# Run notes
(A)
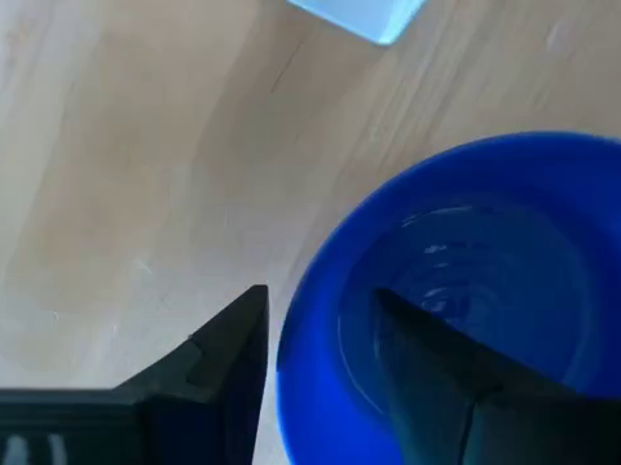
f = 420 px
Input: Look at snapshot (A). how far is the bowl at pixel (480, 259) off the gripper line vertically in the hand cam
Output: 5 millimeters up
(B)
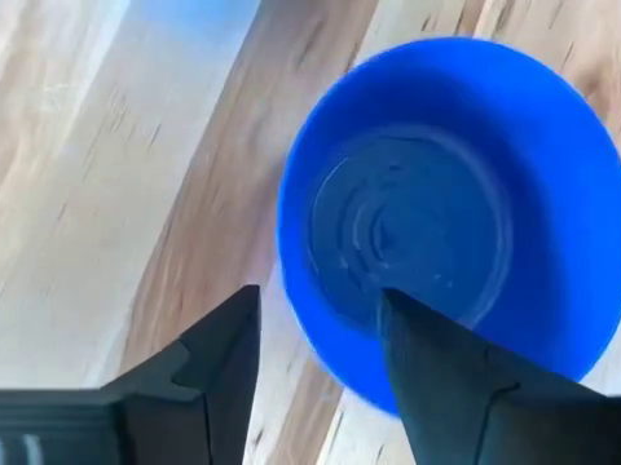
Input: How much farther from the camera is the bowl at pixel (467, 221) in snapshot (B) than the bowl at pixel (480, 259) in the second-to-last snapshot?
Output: 36 millimeters
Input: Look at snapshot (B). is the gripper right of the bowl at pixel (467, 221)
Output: no
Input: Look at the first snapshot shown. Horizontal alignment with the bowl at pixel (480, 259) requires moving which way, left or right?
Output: right
